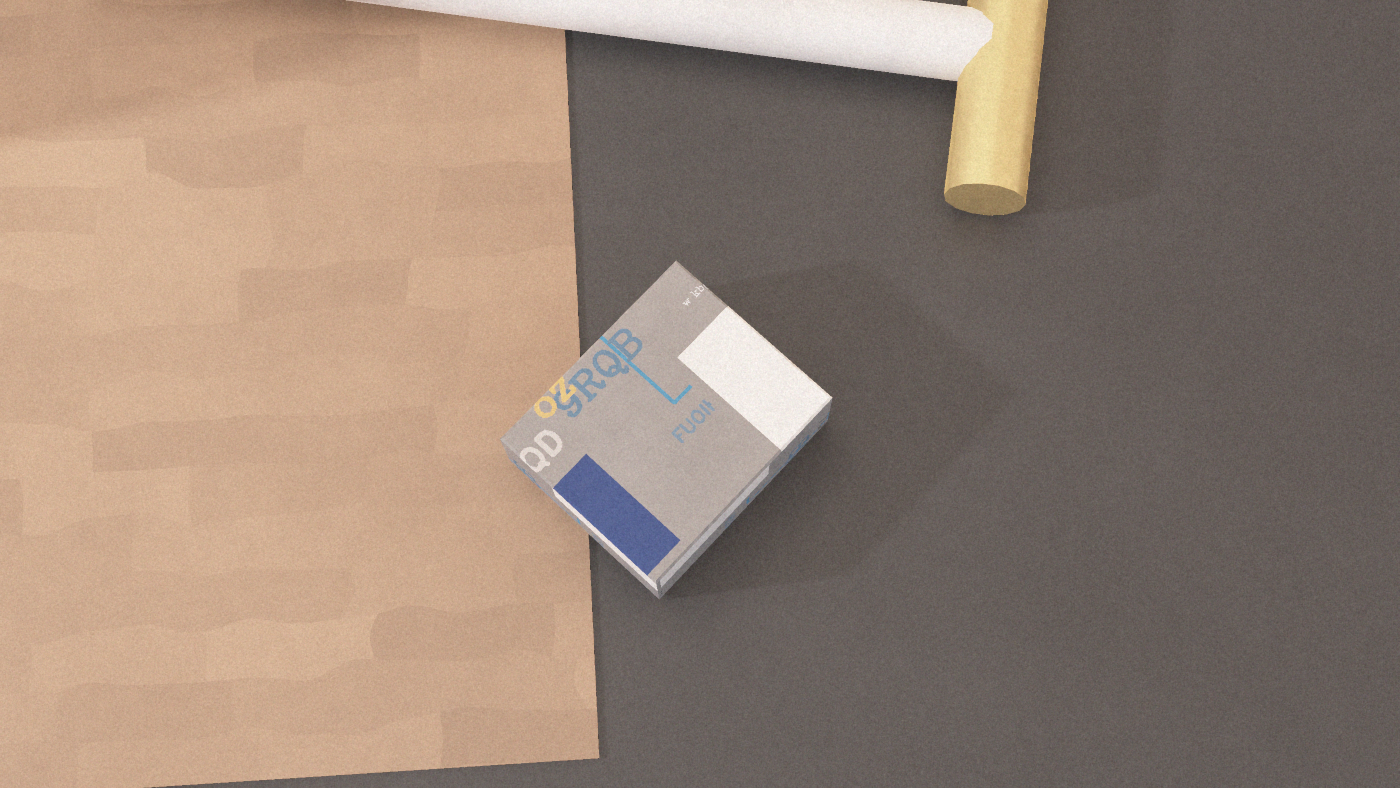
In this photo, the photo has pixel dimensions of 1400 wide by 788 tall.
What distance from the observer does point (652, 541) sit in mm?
560

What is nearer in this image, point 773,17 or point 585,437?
point 585,437

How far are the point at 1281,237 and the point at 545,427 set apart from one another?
0.256 metres

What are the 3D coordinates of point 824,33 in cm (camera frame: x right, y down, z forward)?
(4.2, -12.0, 61.3)

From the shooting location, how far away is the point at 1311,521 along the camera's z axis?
59.1cm

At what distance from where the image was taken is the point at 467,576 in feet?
1.929

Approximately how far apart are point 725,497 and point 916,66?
0.165m

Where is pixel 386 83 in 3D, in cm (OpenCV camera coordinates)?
(-10.8, -10.7, 63.5)

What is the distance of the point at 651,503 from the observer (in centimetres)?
56.3

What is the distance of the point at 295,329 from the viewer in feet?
2.005

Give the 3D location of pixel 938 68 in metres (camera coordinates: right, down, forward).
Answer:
(0.080, -0.109, 0.616)

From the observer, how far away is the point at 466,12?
2.057 ft

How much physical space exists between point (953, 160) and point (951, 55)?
0.037 m

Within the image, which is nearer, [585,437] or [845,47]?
[585,437]

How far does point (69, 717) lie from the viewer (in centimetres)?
57.7

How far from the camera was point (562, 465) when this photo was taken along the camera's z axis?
1.858 feet

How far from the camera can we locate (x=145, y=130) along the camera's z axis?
63.1 centimetres

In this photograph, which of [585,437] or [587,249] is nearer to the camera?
[585,437]

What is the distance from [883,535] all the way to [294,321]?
8.17 inches

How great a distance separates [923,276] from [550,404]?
0.136 m

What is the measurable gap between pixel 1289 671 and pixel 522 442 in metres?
0.252
